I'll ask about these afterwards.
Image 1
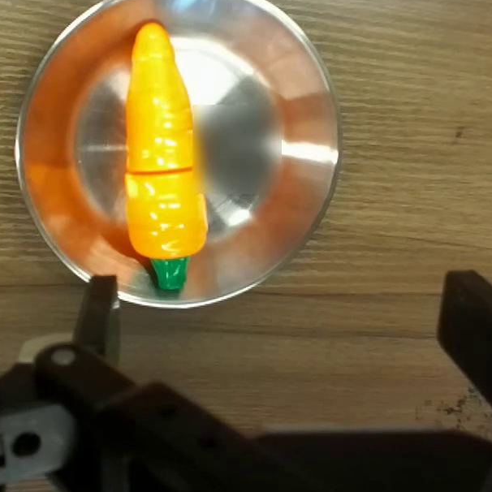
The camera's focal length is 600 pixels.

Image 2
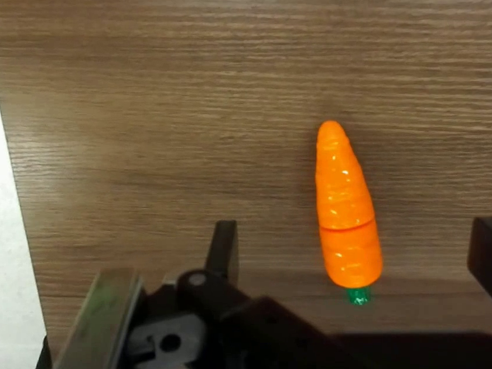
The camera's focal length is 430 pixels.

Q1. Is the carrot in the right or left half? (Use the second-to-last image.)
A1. left

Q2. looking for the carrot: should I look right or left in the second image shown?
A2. right

